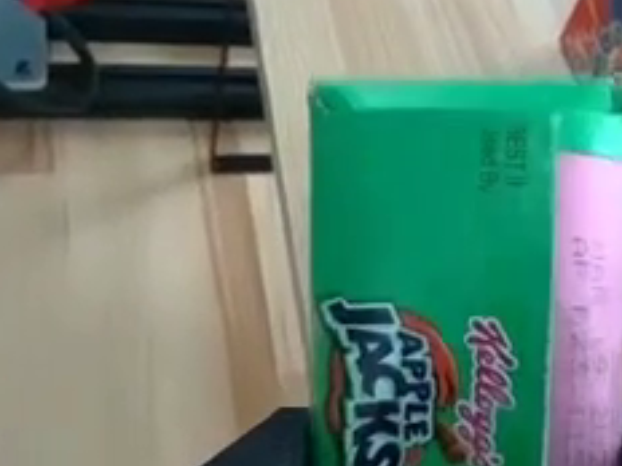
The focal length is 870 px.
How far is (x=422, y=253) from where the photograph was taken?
0.303ft

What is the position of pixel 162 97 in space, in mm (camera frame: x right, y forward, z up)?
(-74, 460, 68)

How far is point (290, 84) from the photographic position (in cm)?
29.8

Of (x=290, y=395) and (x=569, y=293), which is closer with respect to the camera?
(x=569, y=293)

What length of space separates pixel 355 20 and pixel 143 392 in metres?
0.18

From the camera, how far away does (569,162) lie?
90 millimetres

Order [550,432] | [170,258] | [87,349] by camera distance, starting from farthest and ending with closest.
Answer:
[170,258] > [87,349] > [550,432]

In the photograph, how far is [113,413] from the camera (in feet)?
1.23

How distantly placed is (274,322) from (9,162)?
5.95 inches

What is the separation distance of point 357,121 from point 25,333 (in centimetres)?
32.6

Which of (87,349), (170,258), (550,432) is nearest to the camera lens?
(550,432)

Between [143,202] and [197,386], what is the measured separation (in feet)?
0.34

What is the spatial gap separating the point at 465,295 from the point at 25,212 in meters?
0.36

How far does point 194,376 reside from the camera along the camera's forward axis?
390 mm

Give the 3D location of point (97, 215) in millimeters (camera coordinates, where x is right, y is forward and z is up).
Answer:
(-100, 429, 7)

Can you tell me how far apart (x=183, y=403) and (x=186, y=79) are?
17.5 centimetres

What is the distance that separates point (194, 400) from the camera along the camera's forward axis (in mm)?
384

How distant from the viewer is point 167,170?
1.481ft

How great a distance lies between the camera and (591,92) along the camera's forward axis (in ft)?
0.30

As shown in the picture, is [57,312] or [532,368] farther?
[57,312]

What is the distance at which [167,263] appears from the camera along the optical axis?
1.380ft

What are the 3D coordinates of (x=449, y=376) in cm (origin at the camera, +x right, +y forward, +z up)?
(1.5, 9.1, -1.5)
